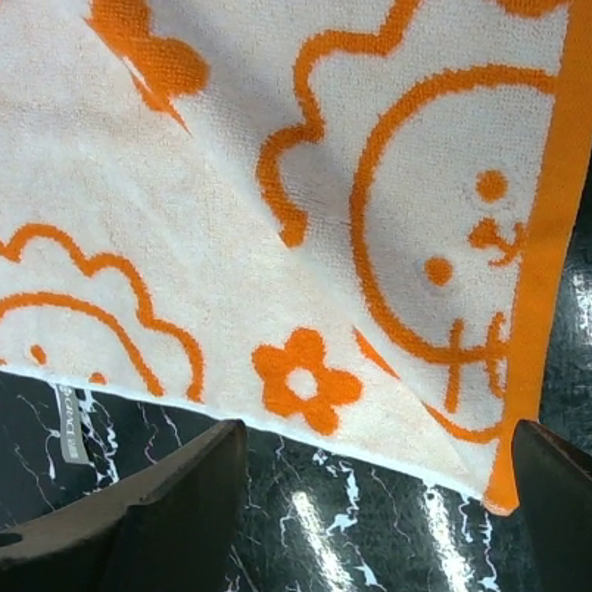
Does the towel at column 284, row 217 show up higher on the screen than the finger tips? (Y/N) Y
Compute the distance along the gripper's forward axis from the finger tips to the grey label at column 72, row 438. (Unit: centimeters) approx. 9 cm
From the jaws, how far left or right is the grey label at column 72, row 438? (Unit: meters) 0.17 m left
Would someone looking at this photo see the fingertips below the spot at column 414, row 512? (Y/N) N
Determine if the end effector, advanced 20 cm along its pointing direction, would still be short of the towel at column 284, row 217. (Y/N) N
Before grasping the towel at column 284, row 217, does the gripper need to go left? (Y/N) Y
